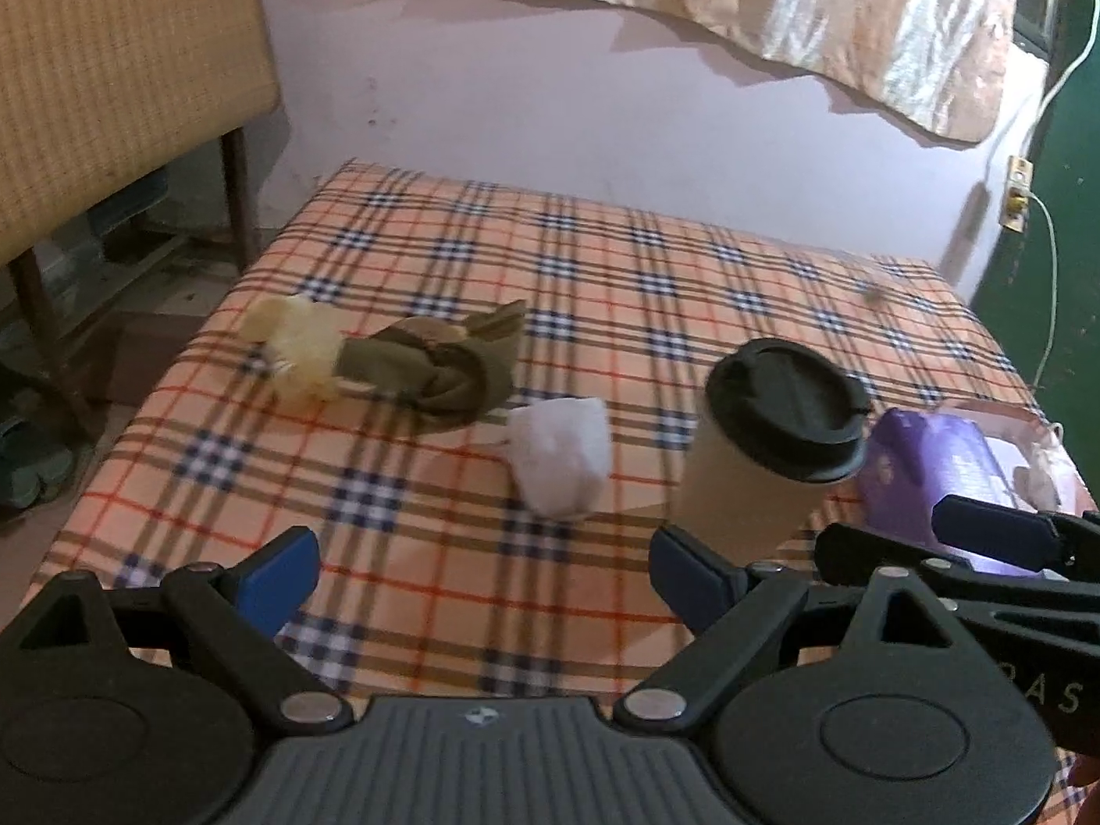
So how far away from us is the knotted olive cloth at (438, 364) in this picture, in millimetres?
Around 363 mm.

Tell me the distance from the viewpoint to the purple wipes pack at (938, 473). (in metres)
0.273 m.

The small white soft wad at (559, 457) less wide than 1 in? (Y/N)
N

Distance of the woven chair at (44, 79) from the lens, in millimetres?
Estimated at 460 mm.

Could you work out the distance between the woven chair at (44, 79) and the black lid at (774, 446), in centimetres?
Roughly 80.0 cm.

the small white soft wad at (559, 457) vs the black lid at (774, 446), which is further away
The small white soft wad is deeper.

